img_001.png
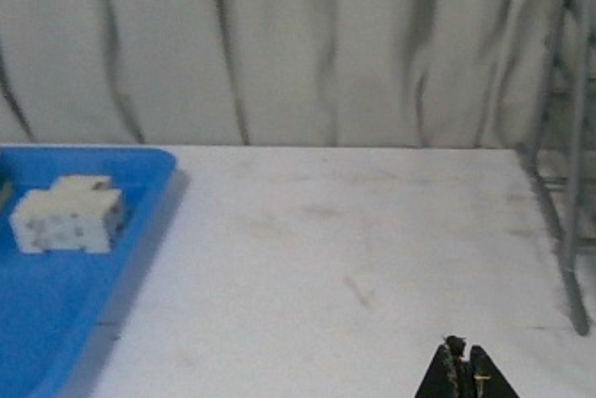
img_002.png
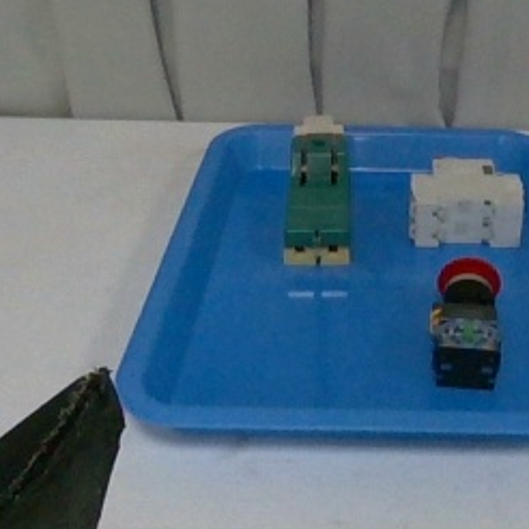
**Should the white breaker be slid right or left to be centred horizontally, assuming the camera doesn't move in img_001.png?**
right

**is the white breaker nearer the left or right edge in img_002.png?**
right

